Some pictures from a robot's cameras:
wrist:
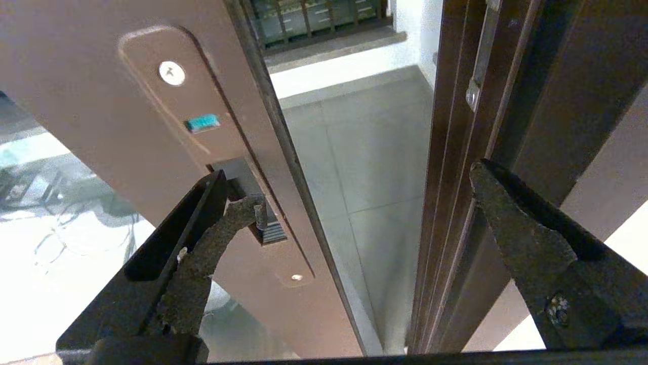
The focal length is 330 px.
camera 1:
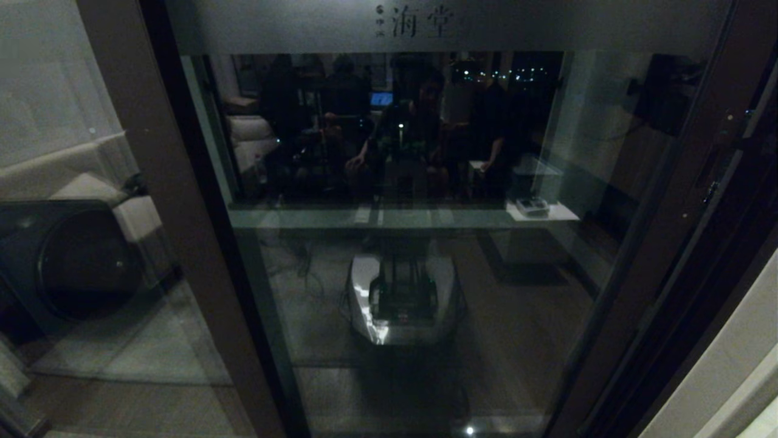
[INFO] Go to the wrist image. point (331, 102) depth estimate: 1.7 m
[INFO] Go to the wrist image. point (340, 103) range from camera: 1.7 m
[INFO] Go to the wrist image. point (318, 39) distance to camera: 1.8 m
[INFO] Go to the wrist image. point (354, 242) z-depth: 1.3 m
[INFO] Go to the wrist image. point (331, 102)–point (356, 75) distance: 0.2 m
